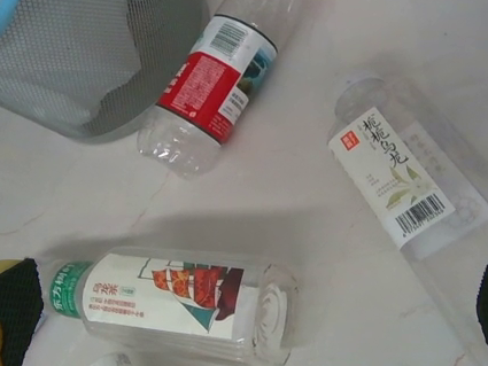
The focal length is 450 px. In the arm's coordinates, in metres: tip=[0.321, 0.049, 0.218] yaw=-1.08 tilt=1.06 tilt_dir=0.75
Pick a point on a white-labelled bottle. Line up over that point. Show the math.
White-labelled bottle: at (184, 131)
Where the gripper would land: (407, 351)
Error right in the picture ≈ -0.132 m
Error up in the picture ≈ 0.148 m
Picture right, in the arm's axes = (cos(yaw), sin(yaw)) = (cos(-1.08), sin(-1.08)) = (0.471, -0.882)
Picture up, in the arm's axes = (-sin(yaw), cos(yaw)) = (0.882, 0.471)
Move = error right * picture right + error up * picture up = -0.132 * (0.471, -0.882) + 0.148 * (0.882, 0.471) = (0.068, 0.186) m
Goal = tip + move = (0.321, 0.049) + (0.068, 0.186) = (0.389, 0.235) m
Distance to move = sqrt(0.068^2 + 0.186^2) = 0.198 m
Already lined up (within 0.02 m)? 0.198 >= 0.02, so no
